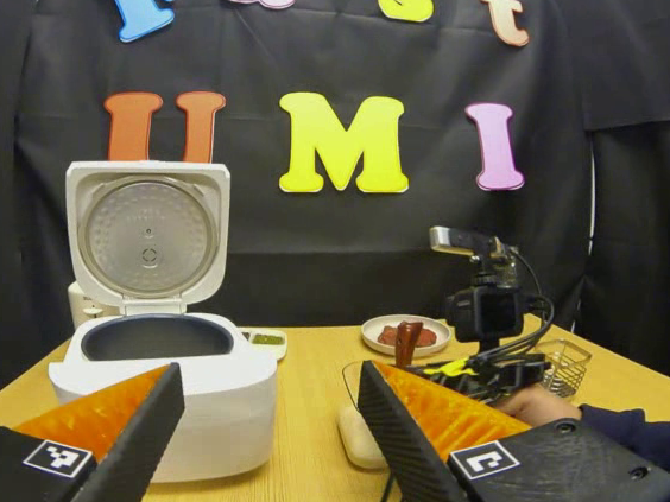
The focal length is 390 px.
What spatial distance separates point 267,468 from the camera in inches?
14.87

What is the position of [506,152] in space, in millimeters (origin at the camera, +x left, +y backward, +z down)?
(-492, -959, -295)

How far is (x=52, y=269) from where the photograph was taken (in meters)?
0.79

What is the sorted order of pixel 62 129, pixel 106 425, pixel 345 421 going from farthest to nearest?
pixel 62 129 → pixel 345 421 → pixel 106 425

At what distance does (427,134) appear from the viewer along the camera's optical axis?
3.085 ft

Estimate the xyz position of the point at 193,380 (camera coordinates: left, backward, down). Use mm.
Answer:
(114, -288, 128)

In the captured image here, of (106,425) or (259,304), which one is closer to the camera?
(106,425)

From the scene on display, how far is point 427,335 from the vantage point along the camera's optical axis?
77.5 cm

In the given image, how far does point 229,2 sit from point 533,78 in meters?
0.93

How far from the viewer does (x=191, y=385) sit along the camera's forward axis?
0.28 m

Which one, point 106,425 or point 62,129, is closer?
point 106,425

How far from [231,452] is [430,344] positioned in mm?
506

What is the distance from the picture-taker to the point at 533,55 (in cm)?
92.6

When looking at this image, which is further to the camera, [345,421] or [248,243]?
[248,243]

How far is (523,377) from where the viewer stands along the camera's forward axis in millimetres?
265

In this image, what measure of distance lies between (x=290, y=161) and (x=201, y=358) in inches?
26.68

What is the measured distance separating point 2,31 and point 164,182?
0.81 meters

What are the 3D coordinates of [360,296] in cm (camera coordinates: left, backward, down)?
(-6.7, -97.1, 13.3)

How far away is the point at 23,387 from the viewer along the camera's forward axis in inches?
16.19

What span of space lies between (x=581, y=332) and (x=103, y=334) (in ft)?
4.27

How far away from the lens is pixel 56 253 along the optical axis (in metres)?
0.78

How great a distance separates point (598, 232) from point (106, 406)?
1.28 meters

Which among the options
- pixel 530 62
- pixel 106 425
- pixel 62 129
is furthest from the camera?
pixel 530 62
